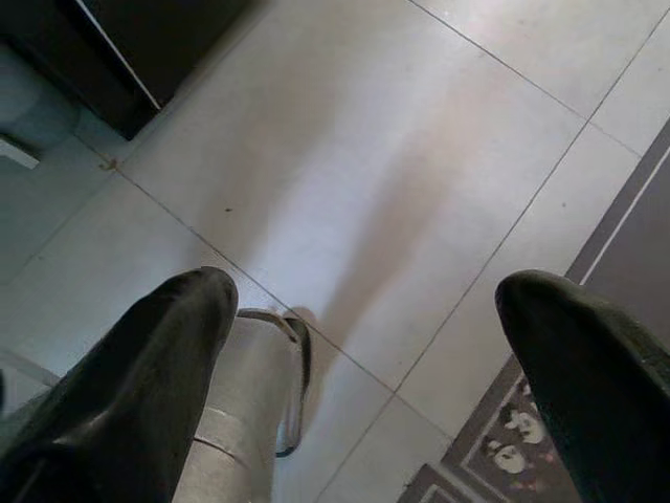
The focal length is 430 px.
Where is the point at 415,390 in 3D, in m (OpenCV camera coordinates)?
(0.125, 0.220, 0.659)

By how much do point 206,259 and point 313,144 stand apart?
0.854 feet

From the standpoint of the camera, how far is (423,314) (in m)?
0.674

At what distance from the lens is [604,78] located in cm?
77.0

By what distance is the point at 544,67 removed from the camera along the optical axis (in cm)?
76.8

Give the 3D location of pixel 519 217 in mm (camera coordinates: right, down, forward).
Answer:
(313, -53, 714)

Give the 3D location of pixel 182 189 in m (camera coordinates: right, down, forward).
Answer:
(-0.251, -0.099, 0.699)

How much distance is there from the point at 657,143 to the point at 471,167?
1.140 feet

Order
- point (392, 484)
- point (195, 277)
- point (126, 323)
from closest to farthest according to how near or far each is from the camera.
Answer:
point (126, 323) → point (195, 277) → point (392, 484)

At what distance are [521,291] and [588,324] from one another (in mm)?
21

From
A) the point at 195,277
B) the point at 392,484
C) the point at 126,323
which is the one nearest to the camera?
the point at 126,323

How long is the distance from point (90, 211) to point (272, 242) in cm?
30.5

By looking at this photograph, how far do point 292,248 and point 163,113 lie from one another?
1.063 ft

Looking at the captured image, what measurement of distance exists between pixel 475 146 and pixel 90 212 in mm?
657

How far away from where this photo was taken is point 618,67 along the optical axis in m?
0.775

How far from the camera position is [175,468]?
0.239 feet

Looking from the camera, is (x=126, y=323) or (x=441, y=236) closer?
(x=126, y=323)

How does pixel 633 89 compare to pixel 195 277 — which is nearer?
pixel 195 277

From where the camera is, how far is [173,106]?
2.371 feet

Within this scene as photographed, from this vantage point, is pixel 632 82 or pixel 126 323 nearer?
pixel 126 323

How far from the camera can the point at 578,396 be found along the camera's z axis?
0.245ft

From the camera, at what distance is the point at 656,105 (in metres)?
0.765

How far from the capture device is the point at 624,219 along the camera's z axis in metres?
0.726
